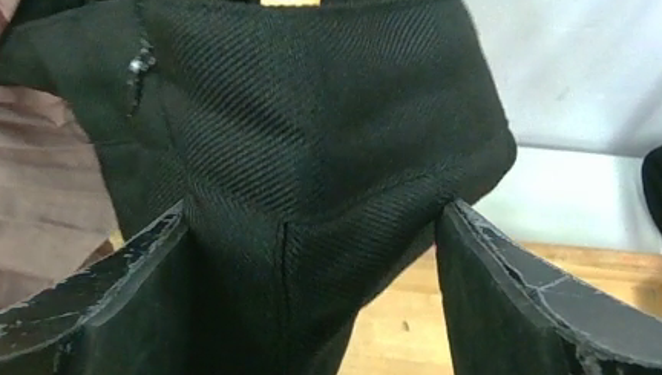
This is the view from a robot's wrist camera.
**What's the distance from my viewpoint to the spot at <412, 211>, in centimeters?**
Depth: 13.8 centimeters.

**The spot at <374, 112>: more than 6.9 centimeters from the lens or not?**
yes

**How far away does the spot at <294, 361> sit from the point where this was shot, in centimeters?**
That's 13.5 centimeters.

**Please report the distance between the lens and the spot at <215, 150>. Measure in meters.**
Close to 0.121 meters.

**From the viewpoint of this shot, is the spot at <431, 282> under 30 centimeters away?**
no

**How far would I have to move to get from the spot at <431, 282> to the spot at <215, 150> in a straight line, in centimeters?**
The distance is about 50.3 centimeters.

